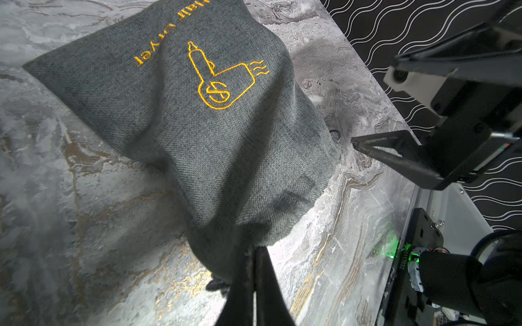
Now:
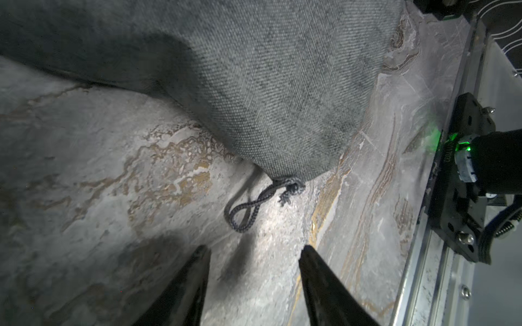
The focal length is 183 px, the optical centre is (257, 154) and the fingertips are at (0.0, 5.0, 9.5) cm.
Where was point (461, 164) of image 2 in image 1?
[412, 273]
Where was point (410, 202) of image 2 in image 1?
[370, 304]
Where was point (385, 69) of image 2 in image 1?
[356, 185]
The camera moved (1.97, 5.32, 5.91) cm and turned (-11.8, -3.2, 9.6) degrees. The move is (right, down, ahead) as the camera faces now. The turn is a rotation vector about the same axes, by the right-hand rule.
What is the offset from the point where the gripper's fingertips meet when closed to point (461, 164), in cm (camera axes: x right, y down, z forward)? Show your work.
Match in image 1: (412, 273)
Lens distortion: small, but non-square pixels can throw off triangulation
Estimated depth: about 20.7 cm
Right of the camera: about 23.3 cm
Down from the camera: about 1.1 cm
Offset = (right, down, depth) - fingertips = (23.3, 1.1, 20.7) - (0.0, 5.0, 9.5) = (23.3, -3.9, 11.2) cm
Would the fingertips close on that exact spot? no
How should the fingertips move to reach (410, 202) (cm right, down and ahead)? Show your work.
Match in image 1: (370, 304)
Lens distortion: small, but non-square pixels can throw off triangulation
Estimated depth: about 19.0 cm
Right of the camera: about 16.0 cm
Down from the camera: about 4.7 cm
Offset = (right, down, depth) - fingertips = (16.0, 4.7, 19.0) - (0.0, 5.0, 9.5) = (16.0, -0.3, 9.5) cm
Would the fingertips close on that exact spot? no
